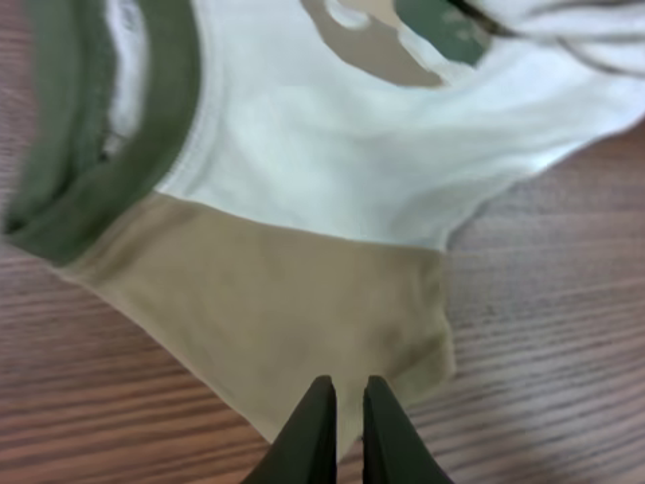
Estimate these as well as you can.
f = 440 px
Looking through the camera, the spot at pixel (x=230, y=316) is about 15.6 centimeters away.
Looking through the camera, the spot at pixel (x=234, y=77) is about 14.7 centimeters away.
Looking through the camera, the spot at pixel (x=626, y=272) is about 20.3 centimeters away.
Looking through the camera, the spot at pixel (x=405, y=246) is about 17.0 centimeters away.
